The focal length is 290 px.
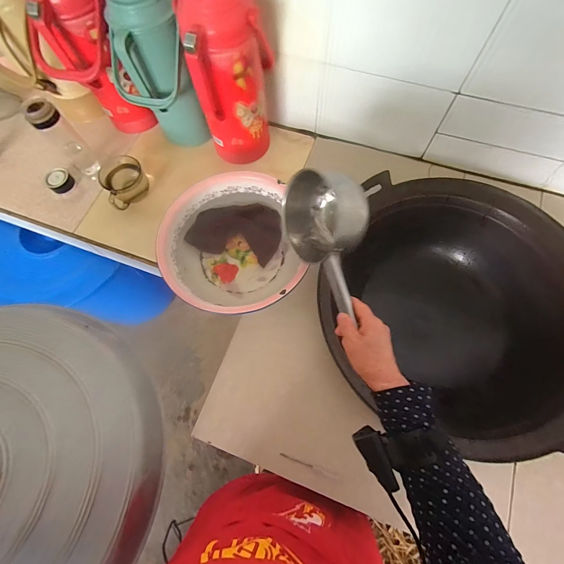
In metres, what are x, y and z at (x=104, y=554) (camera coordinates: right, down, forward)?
(-0.243, 0.373, 0.397)

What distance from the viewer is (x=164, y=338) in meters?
1.335

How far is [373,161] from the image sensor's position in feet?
2.620

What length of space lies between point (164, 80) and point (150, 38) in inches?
3.21

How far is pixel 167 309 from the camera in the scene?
1.374 metres

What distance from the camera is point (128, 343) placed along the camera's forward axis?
4.288ft

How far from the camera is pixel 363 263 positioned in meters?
0.780

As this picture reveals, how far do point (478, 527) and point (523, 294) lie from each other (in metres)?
0.612

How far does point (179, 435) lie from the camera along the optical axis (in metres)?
1.258

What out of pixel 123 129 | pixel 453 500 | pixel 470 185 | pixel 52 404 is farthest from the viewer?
pixel 123 129

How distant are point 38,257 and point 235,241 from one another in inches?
26.82

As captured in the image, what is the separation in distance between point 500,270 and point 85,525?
97.7 cm

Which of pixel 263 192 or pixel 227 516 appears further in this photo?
pixel 263 192

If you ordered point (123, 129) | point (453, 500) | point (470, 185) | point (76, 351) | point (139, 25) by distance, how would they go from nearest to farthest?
1. point (453, 500)
2. point (76, 351)
3. point (139, 25)
4. point (470, 185)
5. point (123, 129)

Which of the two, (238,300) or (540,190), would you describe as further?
(540,190)

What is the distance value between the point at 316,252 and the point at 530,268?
54.9cm

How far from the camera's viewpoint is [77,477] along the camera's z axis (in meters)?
0.416

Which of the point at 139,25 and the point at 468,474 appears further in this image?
the point at 139,25

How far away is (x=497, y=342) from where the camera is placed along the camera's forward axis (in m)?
0.731

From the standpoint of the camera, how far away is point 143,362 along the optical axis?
1.298m

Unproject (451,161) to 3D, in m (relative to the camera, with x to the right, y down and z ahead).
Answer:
(0.441, -0.315, 0.756)

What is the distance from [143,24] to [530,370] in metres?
1.109

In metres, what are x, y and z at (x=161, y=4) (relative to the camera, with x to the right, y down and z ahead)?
(-0.242, -0.557, 0.582)
